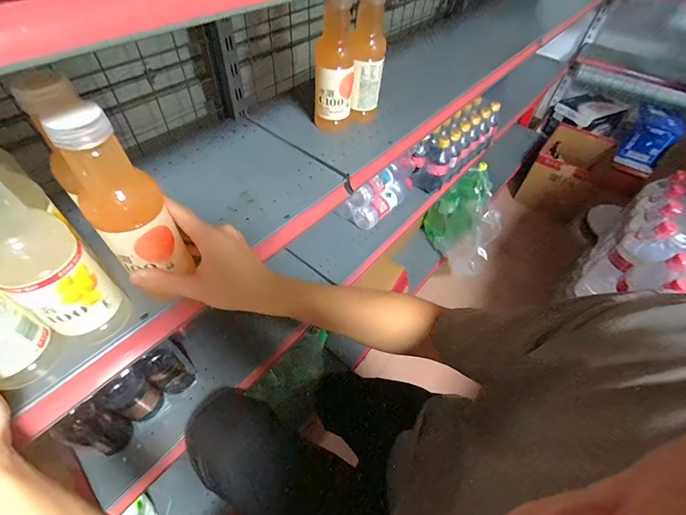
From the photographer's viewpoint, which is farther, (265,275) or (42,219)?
(265,275)

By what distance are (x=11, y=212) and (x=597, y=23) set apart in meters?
2.54

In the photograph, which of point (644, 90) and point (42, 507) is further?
point (644, 90)

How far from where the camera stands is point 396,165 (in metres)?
0.93

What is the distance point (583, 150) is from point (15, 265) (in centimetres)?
241.7

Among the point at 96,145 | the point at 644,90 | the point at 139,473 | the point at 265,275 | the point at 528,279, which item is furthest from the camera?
the point at 644,90

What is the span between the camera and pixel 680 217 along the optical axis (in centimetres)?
89.2

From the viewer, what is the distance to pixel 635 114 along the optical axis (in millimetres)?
1885

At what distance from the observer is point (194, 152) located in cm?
54.5

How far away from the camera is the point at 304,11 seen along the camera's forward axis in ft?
2.16

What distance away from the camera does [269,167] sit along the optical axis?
54.1cm

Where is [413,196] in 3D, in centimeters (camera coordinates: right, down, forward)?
(20.7, -18.0, 98.5)

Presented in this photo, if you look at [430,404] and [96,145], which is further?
[430,404]

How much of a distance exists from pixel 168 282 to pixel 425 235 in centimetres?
118.9

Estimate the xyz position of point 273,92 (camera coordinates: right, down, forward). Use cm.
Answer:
(-14.4, -34.3, 69.2)

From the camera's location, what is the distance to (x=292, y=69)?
70.9 centimetres

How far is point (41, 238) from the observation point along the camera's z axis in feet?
0.89

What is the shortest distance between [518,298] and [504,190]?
0.93 metres

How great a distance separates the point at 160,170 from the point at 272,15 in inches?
14.00

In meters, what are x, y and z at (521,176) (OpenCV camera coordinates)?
(1.027, -0.463, 1.919)

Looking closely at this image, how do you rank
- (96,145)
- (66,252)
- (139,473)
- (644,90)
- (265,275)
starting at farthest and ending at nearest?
(644,90)
(139,473)
(265,275)
(66,252)
(96,145)

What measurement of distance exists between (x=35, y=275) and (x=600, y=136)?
96.39 inches

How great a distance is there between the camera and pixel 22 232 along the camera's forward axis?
26.1 cm
